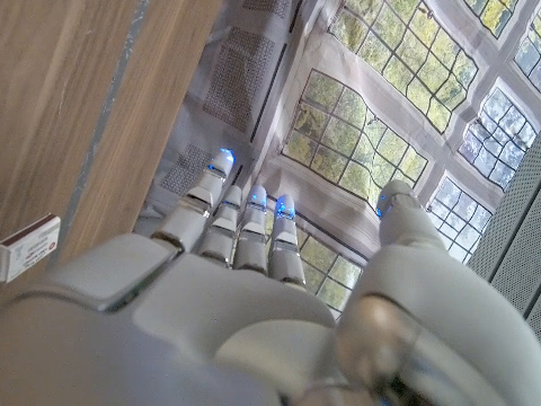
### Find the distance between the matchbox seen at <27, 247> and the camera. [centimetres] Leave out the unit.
22.4

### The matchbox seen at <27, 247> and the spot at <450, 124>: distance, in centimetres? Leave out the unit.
76.3

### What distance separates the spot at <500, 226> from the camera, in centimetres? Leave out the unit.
130.3

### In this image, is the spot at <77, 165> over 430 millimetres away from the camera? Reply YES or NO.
NO.

